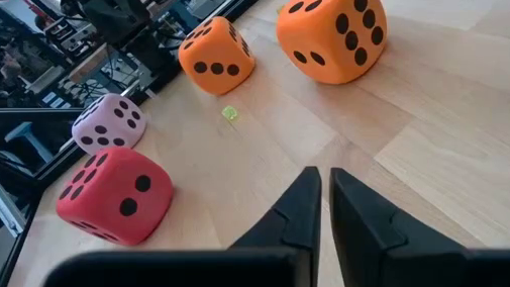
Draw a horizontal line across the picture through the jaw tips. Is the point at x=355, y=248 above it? No.
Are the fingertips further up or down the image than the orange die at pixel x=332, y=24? In the image, the fingertips appear further down.
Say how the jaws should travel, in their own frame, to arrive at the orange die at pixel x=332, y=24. The hand-frame displacement from the fingertips to the orange die at pixel x=332, y=24 is 2.0 cm right, 3.8 cm up and 20.0 cm forward.
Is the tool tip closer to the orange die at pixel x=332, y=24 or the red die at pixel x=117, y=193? Of the two candidates, the orange die at pixel x=332, y=24 and the red die at pixel x=117, y=193, the one nearest the TCP is the orange die.
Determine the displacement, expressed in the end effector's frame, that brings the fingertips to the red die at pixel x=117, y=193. The TCP reaches the red die at pixel x=117, y=193 after a tool-frame translation of 18.6 cm left, 11.8 cm down and 17.9 cm forward.
